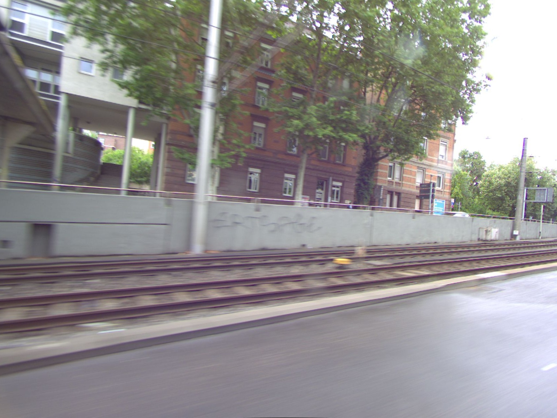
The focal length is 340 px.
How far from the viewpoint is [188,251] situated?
11442 mm

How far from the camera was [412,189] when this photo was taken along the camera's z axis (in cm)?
3806

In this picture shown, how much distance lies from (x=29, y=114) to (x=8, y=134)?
1.86 meters

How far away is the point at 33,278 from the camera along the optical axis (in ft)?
23.8

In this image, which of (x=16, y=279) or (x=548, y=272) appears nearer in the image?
(x=16, y=279)

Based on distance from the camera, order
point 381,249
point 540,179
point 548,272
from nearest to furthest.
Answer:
point 548,272 < point 381,249 < point 540,179

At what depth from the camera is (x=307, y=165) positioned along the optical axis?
32114 millimetres

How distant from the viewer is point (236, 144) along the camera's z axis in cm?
2912

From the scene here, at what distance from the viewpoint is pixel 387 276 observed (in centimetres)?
824

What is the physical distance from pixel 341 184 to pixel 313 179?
10.8ft

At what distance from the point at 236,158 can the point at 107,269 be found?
72.0 ft

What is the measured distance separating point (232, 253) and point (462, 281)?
7.17 metres

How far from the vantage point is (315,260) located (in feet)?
35.9

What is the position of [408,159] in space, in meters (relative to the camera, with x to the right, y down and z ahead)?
(14.42, -5.31, 37.63)

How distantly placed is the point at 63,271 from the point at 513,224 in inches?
1162

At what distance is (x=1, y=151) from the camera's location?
747 inches

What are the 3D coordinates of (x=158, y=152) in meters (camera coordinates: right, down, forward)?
(-9.74, -4.38, 28.16)

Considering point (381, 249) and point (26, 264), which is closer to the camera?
point (26, 264)

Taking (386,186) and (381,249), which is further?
(386,186)

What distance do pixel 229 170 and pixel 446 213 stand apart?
16862 mm

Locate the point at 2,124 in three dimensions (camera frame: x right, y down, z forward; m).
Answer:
(-14.87, -4.38, 18.92)

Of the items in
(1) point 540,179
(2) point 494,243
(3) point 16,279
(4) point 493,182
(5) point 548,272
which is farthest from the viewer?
(1) point 540,179

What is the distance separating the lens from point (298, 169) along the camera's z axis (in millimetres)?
25680
